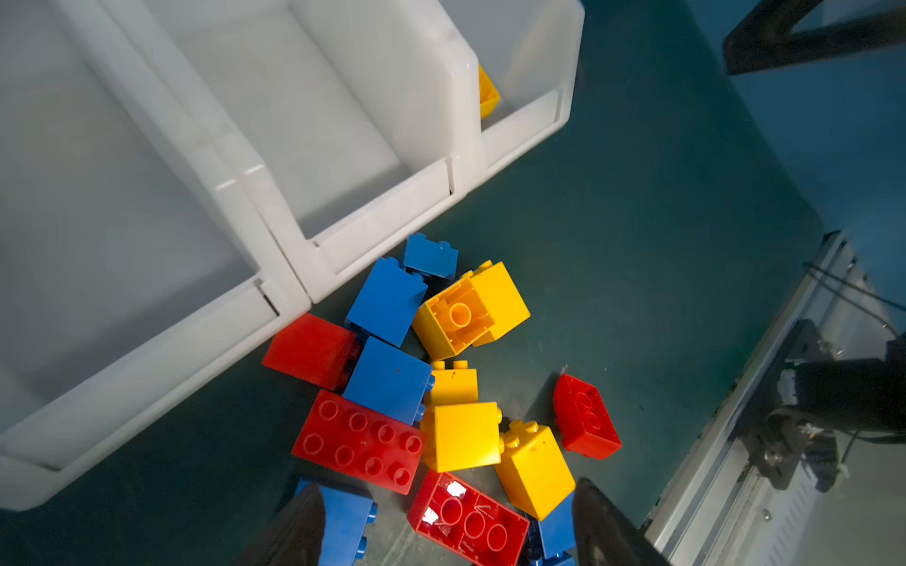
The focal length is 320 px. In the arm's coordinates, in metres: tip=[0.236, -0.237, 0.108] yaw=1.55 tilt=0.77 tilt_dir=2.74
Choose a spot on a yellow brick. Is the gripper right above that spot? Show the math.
Yellow brick: at (533, 470)
Going straight down, the gripper lands at: (393, 447)
Error right in the image ≈ 0.082 m
Error up in the image ≈ -0.016 m
Image right, in the arm's axes = (cos(yaw), sin(yaw)) = (cos(1.55), sin(1.55)) = (0.021, 1.000)
Image up, in the arm's axes = (-sin(yaw), cos(yaw)) = (-1.000, 0.021)
Move = error right * image right + error up * image up = 0.082 * (0.021, 1.000) + (-0.016) * (-1.000, 0.021) = (0.018, 0.082) m
Target = tip + move = (0.236, -0.237) + (0.018, 0.082) = (0.254, -0.155) m
Length of the move = sqrt(0.018^2 + 0.082^2) = 0.084 m
Lined up (within 0.02 m)? 0.084 >= 0.02, so no
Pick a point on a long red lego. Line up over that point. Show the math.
Long red lego: at (354, 441)
Going straight down, the gripper lands at: (393, 447)
Error right in the image ≈ -0.019 m
Error up in the image ≈ 0.003 m
Image right, in the arm's axes = (cos(yaw), sin(yaw)) = (cos(1.55), sin(1.55)) = (0.021, 1.000)
Image up, in the arm's axes = (-sin(yaw), cos(yaw)) = (-1.000, 0.021)
Move = error right * image right + error up * image up = -0.019 * (0.021, 1.000) + 0.003 * (-1.000, 0.021) = (-0.003, -0.019) m
Target = tip + move = (0.236, -0.237) + (-0.003, -0.019) = (0.233, -0.256) m
Length of the move = sqrt((-0.003)^2 + (-0.019)^2) = 0.019 m
Lined up already (within 0.02 m)? 0.019 < 0.02, so yes
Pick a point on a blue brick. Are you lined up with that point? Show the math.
Blue brick: at (391, 380)
Going straight down, the gripper lands at: (393, 447)
Error right in the image ≈ -0.003 m
Error up in the image ≈ 0.031 m
Image right, in the arm's axes = (cos(yaw), sin(yaw)) = (cos(1.55), sin(1.55)) = (0.021, 1.000)
Image up, in the arm's axes = (-sin(yaw), cos(yaw)) = (-1.000, 0.021)
Move = error right * image right + error up * image up = -0.003 * (0.021, 1.000) + 0.031 * (-1.000, 0.021) = (-0.031, -0.002) m
Target = tip + move = (0.236, -0.237) + (-0.031, -0.002) = (0.205, -0.239) m
Length of the move = sqrt((-0.031)^2 + (-0.002)^2) = 0.031 m
Lined up (within 0.02 m)? 0.031 >= 0.02, so no
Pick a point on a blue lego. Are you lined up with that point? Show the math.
Blue lego: at (388, 301)
Going straight down, the gripper lands at: (393, 447)
Error right in the image ≈ -0.006 m
Error up in the image ≈ 0.070 m
Image right, in the arm's axes = (cos(yaw), sin(yaw)) = (cos(1.55), sin(1.55)) = (0.021, 1.000)
Image up, in the arm's axes = (-sin(yaw), cos(yaw)) = (-1.000, 0.021)
Move = error right * image right + error up * image up = -0.006 * (0.021, 1.000) + 0.070 * (-1.000, 0.021) = (-0.070, -0.005) m
Target = tip + move = (0.236, -0.237) + (-0.070, -0.005) = (0.166, -0.242) m
Length of the move = sqrt((-0.070)^2 + (-0.005)^2) = 0.070 m
Lined up (within 0.02 m)? 0.070 >= 0.02, so no
